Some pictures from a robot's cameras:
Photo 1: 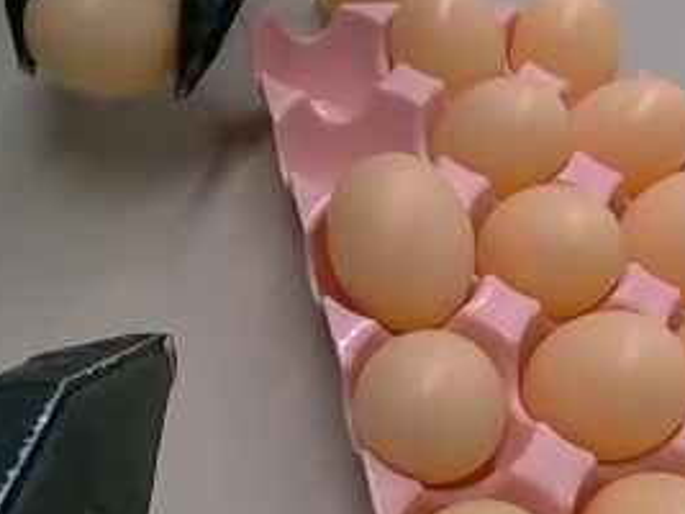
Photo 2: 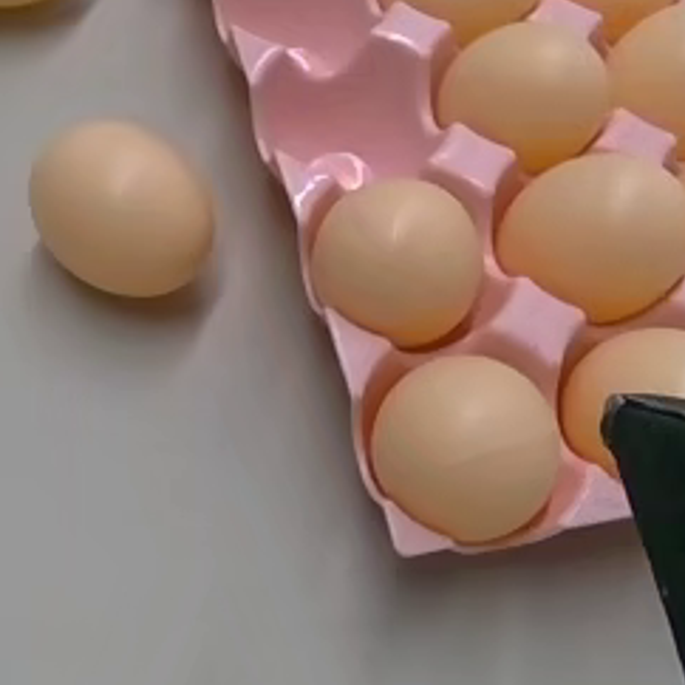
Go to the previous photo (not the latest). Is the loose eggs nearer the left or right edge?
Right.
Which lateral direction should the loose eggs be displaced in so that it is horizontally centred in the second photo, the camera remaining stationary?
Right.
